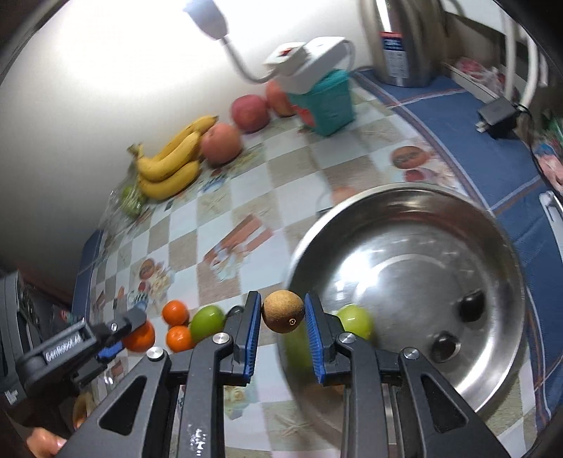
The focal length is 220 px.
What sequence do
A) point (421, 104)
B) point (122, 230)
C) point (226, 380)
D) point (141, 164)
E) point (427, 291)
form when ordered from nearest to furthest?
point (226, 380)
point (427, 291)
point (421, 104)
point (141, 164)
point (122, 230)

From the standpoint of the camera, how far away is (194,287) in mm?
274

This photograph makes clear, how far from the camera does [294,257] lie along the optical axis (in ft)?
0.64

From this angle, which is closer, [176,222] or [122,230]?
[176,222]

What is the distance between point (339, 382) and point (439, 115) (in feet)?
1.24

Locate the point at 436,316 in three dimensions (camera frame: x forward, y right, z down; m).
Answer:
(0.149, 0.140, 0.067)

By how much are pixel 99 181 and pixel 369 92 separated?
72.9cm

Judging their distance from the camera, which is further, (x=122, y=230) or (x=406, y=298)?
(x=122, y=230)

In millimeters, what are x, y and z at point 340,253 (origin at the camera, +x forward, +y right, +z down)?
(207, 60, 11)

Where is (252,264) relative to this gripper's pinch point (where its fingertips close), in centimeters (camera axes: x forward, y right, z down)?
(12.1, -3.4, -1.1)

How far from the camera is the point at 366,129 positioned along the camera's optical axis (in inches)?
10.53

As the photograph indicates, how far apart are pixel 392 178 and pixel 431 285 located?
130 mm

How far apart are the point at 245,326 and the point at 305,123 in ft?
1.10

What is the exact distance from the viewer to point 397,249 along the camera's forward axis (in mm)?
190

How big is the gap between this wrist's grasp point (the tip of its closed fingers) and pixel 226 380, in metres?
0.07

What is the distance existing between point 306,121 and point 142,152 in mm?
354

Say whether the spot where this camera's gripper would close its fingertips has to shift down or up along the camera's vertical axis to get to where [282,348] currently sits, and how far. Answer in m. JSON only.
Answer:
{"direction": "down", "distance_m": 0.052}

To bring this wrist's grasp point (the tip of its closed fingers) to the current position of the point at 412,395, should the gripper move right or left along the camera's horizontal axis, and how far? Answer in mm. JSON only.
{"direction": "right", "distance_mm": 40}

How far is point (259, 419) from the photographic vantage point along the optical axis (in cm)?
16.8

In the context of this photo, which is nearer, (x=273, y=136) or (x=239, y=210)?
(x=239, y=210)

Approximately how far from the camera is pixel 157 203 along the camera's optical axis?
0.42 meters

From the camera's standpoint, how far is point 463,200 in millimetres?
144

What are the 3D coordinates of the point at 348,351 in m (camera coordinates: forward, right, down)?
(0.073, 0.026, 0.042)

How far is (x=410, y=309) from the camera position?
16.3 centimetres

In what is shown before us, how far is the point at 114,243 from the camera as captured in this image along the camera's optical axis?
44.9cm

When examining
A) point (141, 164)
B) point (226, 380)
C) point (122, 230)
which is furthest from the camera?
point (122, 230)

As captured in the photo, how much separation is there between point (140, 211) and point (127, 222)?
0.219ft
